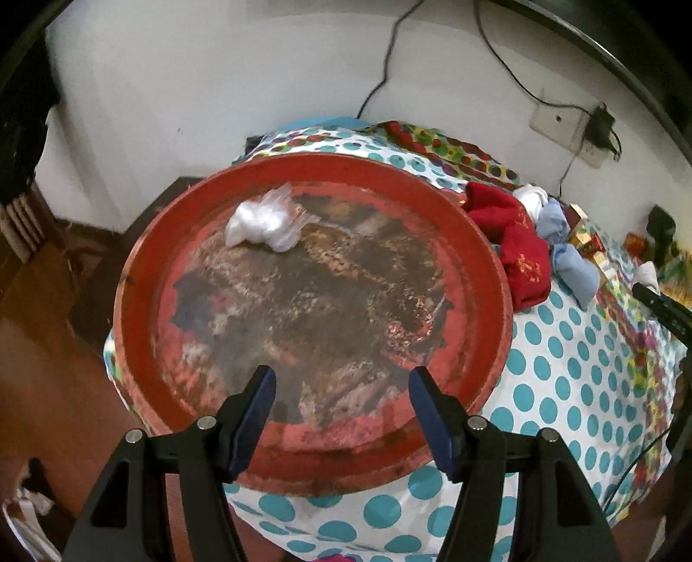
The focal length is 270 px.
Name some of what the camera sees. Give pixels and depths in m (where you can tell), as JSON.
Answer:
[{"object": "polka-dot cloth", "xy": [558, 368], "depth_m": 0.184}, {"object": "crumpled clear plastic bag", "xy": [264, 223]}, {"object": "round red tray", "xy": [142, 276], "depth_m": 0.182}, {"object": "wall socket", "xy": [562, 126]}]

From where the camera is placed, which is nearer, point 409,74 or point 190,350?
point 190,350

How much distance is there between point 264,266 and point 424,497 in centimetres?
21.9

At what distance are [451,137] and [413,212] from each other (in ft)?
0.724

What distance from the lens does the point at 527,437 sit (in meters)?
0.064

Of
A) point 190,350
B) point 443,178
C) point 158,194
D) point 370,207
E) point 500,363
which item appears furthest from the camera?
point 158,194

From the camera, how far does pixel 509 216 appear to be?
0.776ft

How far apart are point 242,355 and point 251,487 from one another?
0.319 ft

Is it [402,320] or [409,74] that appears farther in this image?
[409,74]

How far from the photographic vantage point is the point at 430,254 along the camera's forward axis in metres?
0.247

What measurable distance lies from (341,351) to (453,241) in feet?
0.526

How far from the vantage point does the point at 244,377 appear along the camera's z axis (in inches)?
6.67

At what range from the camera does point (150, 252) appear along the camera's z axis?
0.192 metres

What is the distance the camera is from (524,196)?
0.918 ft

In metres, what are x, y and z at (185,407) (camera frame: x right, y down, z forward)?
(-0.108, 0.075, 0.150)

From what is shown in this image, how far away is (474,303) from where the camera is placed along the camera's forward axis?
21.3 cm

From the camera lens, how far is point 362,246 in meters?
0.246

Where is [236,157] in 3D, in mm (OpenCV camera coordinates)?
(-237, -319, 506)
